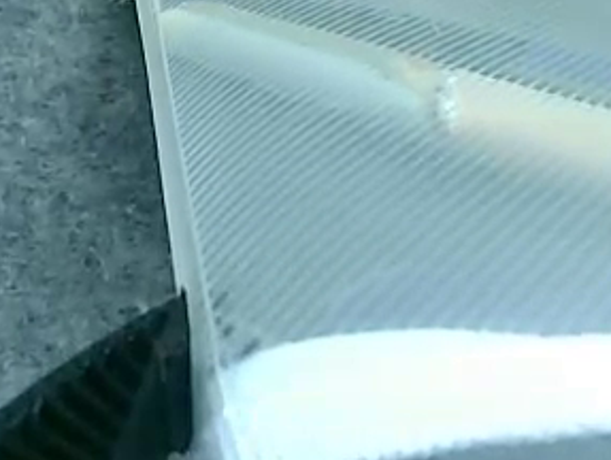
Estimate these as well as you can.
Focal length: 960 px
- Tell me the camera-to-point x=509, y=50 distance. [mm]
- I'd estimate 252 millimeters.
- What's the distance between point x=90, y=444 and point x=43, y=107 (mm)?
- Looks like 176 millimeters.
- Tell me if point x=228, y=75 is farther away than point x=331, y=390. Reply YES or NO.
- YES
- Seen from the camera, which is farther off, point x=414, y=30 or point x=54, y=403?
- Point x=414, y=30 is further away.
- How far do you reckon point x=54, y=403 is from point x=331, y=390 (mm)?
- It comes to 32 millimeters.
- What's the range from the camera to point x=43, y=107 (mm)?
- It's about 264 millimeters away.
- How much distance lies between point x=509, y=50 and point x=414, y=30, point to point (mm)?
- About 25 millimeters.
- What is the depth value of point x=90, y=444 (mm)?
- Depth: 106 millimeters.
